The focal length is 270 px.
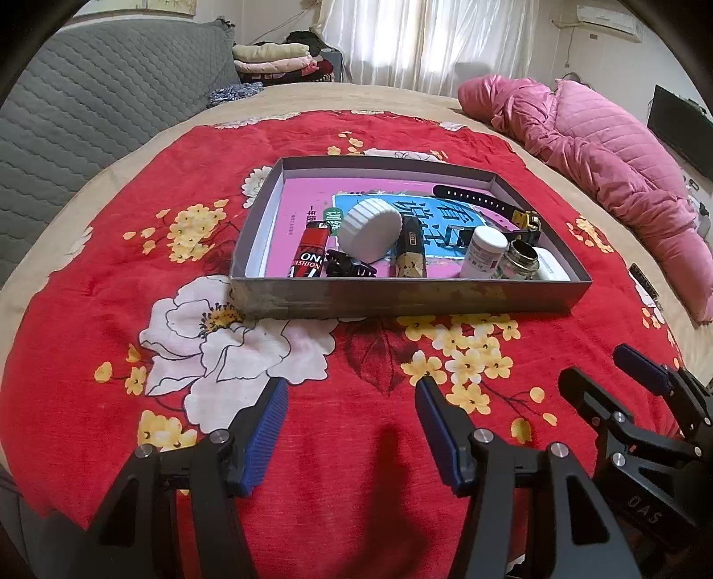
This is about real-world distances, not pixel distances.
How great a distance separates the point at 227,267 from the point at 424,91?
2931mm

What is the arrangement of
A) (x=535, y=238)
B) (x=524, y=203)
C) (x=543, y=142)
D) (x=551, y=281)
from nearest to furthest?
(x=551, y=281) < (x=535, y=238) < (x=524, y=203) < (x=543, y=142)

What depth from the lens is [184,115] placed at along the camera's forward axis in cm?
72.9

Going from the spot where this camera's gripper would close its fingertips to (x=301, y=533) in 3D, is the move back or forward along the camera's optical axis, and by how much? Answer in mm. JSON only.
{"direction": "back", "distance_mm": 31}

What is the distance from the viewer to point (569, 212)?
360 mm

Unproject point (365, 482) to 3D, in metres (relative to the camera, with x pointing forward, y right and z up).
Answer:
(0.121, 0.006, -0.088)

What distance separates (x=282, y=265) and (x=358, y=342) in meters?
0.087

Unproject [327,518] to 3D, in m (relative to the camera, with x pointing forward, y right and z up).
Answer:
(0.106, -0.013, -0.102)

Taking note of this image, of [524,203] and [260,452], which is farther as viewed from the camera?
[524,203]

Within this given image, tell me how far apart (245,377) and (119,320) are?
4.84 inches

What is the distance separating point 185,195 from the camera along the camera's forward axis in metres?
0.279

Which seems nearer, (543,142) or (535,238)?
(535,238)

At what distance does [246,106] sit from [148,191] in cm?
71.9

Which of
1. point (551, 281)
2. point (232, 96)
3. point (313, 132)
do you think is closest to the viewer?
point (551, 281)

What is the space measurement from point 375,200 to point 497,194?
24.9cm

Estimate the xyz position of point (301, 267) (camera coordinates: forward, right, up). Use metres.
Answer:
(0.192, -0.037, 0.031)

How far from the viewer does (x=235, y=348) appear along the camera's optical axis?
0.166 m

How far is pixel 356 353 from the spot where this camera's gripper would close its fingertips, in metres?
0.048

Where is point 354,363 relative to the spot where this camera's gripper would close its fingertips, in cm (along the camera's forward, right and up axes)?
(4.3, 0.1, 0.2)

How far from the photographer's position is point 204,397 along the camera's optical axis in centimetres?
14.0

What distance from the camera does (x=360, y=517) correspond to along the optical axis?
0.108 m

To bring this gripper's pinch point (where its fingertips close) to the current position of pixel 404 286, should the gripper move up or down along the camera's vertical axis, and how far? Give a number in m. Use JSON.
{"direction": "up", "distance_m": 0.050}

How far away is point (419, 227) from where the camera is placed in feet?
0.707

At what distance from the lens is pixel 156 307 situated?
0.161 m

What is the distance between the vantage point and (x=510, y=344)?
184 mm

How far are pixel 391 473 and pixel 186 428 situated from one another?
11.7 centimetres

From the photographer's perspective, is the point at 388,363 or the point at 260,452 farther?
the point at 388,363
